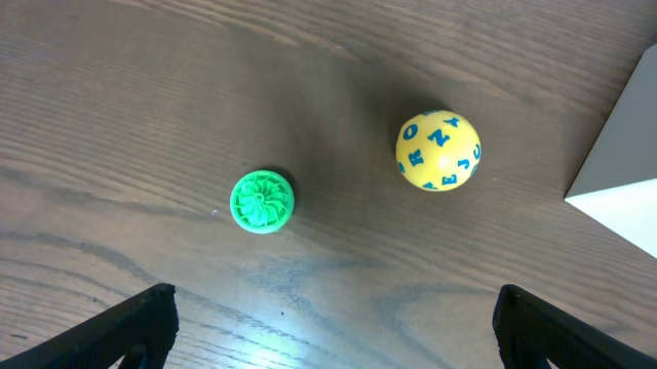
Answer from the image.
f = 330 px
my fingertips and the green toy at (263, 195), less than 400 millimetres apart? Write 1 for yes and 0 for no. -> 1
